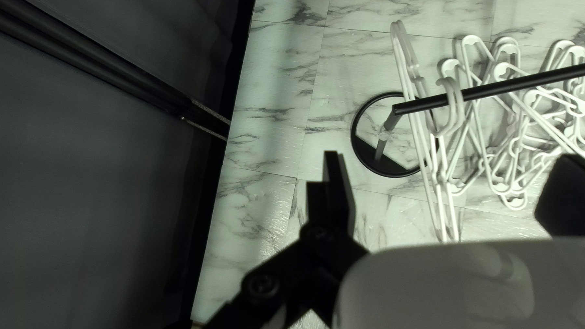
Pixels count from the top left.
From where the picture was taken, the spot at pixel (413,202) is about 646 millimetres away.
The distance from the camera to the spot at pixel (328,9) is 726 millimetres.
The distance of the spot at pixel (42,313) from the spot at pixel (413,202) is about 601 millimetres.
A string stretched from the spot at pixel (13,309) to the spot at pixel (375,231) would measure 546 millimetres.
